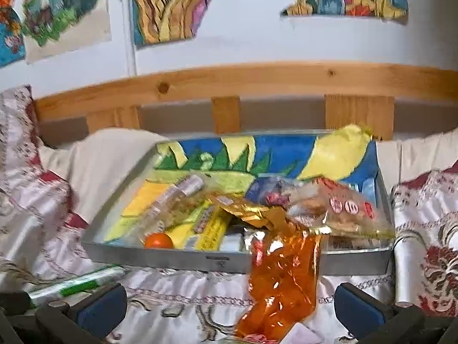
how far and which way, in camera directions (left/right, up/down, forward/back), is the wooden headboard at (359, 92) from the orange snack bag at (283, 281)?
A. right 16 cm, down 24 cm and forward 20 cm
B. right 16 cm, up 24 cm and forward 20 cm
C. left 16 cm, down 24 cm and forward 20 cm
D. left 16 cm, up 24 cm and forward 20 cm
B. right 16 cm, up 24 cm and forward 20 cm
Does the orange snack bag at (283, 281) measure more than 11 cm in width?
A. No
B. Yes
A. No
As the image shows it, is the grey metal tray at (369, 260) left or right of the orange snack bag at (283, 281)?
A. left
B. right
B. right
